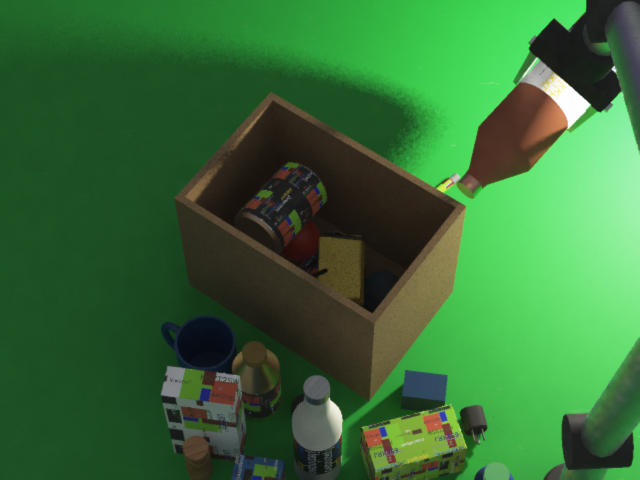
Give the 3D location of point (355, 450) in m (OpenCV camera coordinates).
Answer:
(0.045, 0.270, 1.807)

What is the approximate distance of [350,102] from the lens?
208.9cm

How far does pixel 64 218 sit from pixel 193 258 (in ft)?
0.80

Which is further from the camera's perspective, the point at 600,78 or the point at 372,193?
the point at 372,193

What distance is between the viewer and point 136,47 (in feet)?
7.03

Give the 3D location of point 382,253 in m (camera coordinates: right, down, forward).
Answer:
(0.086, 0.019, 1.948)

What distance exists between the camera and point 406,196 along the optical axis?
1.79 meters

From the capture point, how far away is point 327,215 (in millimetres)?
1965

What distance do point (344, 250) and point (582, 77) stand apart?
1.295ft

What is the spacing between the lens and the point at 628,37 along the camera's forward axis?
143.5cm

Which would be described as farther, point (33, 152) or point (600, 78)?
point (33, 152)

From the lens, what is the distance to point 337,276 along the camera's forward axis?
5.989 feet

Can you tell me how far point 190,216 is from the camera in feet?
5.76

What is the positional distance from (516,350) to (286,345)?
1.005ft

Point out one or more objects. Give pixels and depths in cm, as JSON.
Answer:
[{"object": "charger", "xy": [474, 422], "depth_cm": 179.6}, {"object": "cylinder", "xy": [197, 458], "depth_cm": 172.1}]

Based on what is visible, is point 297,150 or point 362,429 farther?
point 297,150

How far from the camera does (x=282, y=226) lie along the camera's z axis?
70.03 inches

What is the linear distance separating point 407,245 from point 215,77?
43.6 cm
